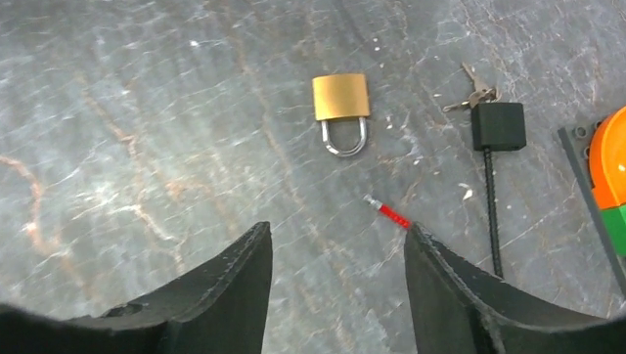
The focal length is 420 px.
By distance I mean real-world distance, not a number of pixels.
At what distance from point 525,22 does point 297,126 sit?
196 mm

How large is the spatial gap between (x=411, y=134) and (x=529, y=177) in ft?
0.296

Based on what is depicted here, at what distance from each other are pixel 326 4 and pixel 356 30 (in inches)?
1.22

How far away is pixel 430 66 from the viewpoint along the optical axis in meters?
0.308

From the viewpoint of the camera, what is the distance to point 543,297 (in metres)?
0.272

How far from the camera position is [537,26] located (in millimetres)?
317

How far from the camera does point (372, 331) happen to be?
0.267 meters

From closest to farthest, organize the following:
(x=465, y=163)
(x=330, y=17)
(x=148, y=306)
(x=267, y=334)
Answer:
(x=148, y=306), (x=267, y=334), (x=465, y=163), (x=330, y=17)

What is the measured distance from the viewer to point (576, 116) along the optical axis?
0.301 m

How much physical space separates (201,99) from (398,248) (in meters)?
0.170

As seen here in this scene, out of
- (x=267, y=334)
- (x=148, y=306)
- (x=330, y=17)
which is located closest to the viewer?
(x=148, y=306)

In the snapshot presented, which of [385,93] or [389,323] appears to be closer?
[389,323]

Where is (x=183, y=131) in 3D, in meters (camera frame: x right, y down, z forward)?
(-0.088, -0.031, 0.295)

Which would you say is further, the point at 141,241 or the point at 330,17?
the point at 330,17

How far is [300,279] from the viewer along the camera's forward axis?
0.899ft

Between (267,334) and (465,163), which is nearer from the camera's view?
(267,334)

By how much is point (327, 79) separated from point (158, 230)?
0.149 meters

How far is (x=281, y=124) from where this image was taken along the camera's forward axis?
0.297 m

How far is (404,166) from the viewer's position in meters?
0.291

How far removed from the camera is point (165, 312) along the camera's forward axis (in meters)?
0.074

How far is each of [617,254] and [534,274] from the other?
57mm

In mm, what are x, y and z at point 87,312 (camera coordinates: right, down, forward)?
(-139, 84, 269)

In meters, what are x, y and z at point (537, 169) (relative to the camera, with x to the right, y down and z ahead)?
(0.161, -0.005, 0.292)
